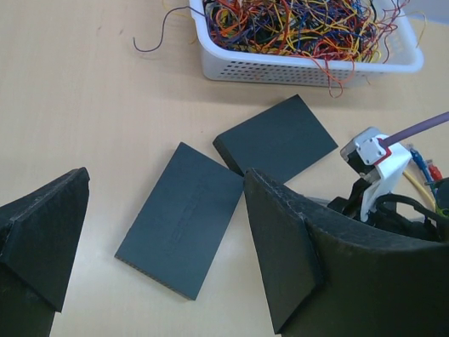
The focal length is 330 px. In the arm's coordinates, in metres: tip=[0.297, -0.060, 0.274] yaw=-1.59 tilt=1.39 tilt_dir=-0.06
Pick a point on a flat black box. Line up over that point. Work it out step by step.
Flat black box: pixel (181, 218)
Where the gripper would land: (126, 257)
Gap right in the image ≈ 0.060 m
Gap up in the image ≈ 0.044 m
Image right, in the arm's axes = (cos(yaw), sin(yaw)) = (cos(-1.59), sin(-1.59)) = (-0.019, -1.000)
Image up, in the arm's axes = (-sin(yaw), cos(yaw)) = (1.000, -0.019)
Move = gap right × image right + gap up × image up = 0.060 × (-0.019, -1.000) + 0.044 × (1.000, -0.019) = (0.043, -0.061) m
Goal = tip + move = (0.297, -0.060) + (0.043, -0.061) = (0.340, -0.121) m
Length of the move = √(0.043² + (-0.061)²) = 0.075 m
Lined up already (within 0.02 m)? 0.075 ≥ 0.02, so no
